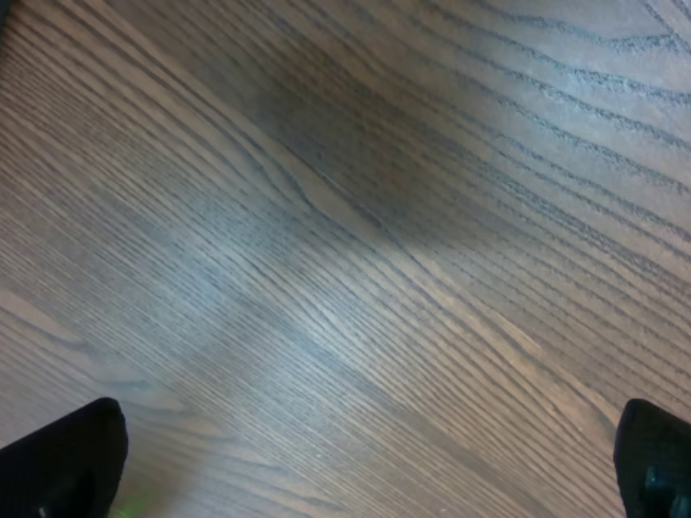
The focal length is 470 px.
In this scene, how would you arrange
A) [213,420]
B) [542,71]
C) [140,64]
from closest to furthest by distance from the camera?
[542,71]
[140,64]
[213,420]

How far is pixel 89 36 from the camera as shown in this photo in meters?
0.189

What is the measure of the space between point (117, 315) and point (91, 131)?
96 mm

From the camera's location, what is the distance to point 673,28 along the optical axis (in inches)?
6.14

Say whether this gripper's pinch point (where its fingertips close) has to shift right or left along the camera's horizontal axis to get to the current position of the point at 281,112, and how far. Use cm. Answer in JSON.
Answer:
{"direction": "left", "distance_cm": 2.8}

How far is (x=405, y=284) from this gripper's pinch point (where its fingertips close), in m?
0.125

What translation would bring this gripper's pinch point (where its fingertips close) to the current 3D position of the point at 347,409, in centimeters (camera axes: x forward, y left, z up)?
(15.9, 0.1, -4.8)

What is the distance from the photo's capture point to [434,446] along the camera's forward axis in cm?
25.6

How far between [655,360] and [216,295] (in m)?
0.212

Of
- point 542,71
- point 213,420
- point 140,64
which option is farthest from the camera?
point 213,420

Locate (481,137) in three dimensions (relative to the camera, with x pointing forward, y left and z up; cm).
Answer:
(18.2, -5.4, 4.8)

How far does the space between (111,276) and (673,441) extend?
24.0cm

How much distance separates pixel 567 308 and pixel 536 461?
9.7 cm

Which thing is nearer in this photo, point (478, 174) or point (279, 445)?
point (478, 174)

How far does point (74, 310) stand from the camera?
0.253 m

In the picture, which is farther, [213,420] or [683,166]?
[213,420]

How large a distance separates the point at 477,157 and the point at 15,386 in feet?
0.973

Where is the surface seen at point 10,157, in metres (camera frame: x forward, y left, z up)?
(0.218, 0.154, 0.047)

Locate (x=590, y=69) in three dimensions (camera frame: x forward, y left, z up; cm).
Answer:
(16.5, -8.9, 6.9)

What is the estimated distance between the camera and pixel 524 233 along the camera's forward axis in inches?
7.71

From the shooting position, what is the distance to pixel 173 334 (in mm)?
249

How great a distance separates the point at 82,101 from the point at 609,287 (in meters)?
0.241

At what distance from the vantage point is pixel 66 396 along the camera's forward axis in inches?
11.17

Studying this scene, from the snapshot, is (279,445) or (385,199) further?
(279,445)

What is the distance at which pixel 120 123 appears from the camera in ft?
0.666

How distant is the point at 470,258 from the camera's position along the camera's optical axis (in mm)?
204

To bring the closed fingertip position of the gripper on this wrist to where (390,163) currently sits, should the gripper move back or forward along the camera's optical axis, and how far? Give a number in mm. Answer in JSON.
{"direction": "forward", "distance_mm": 97}
